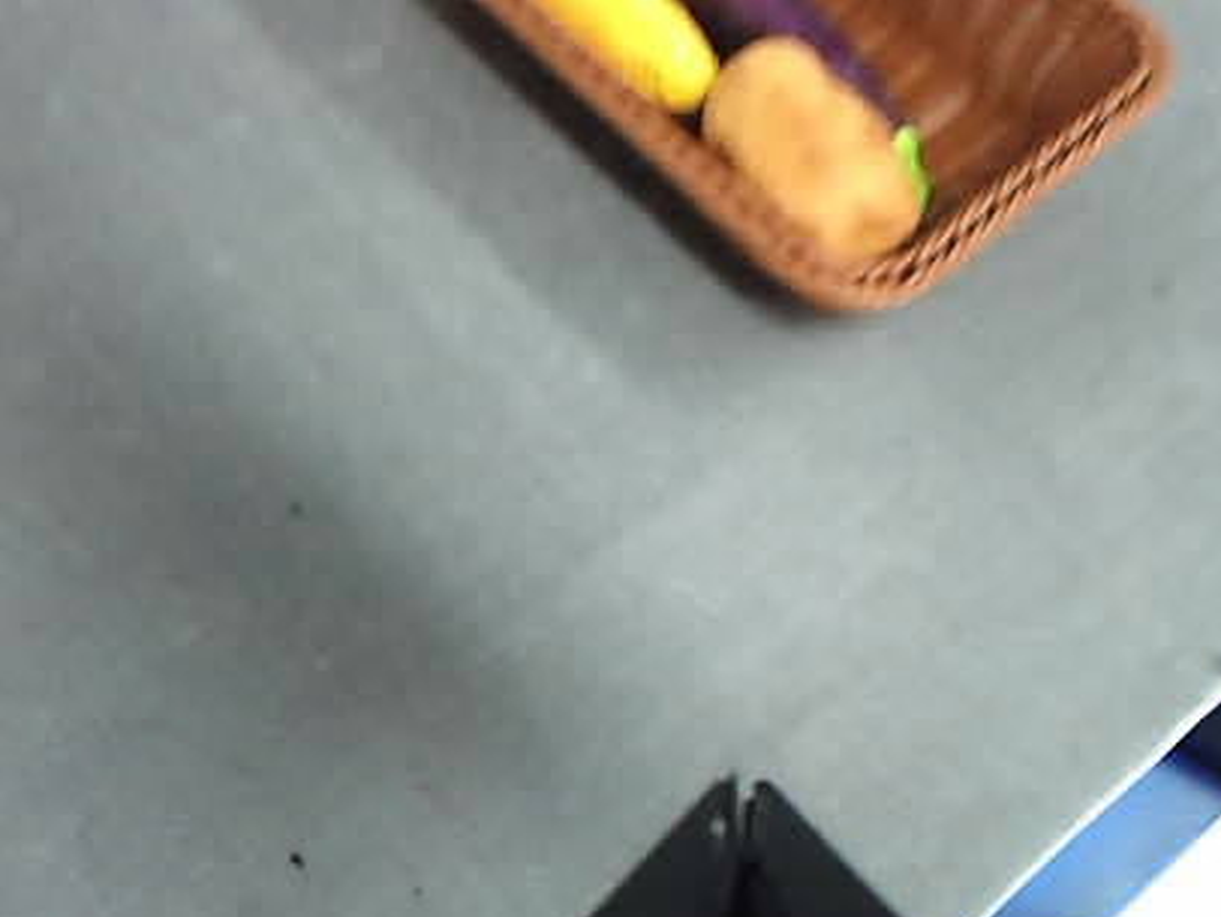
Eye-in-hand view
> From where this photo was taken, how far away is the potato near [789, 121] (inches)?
19.2 in from the camera.
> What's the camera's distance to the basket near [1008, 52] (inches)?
Maybe 21.7 in.
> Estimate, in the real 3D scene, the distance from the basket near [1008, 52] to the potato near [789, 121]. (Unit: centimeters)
11.9 cm or so.
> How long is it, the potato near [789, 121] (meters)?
It comes to about 0.093 m.
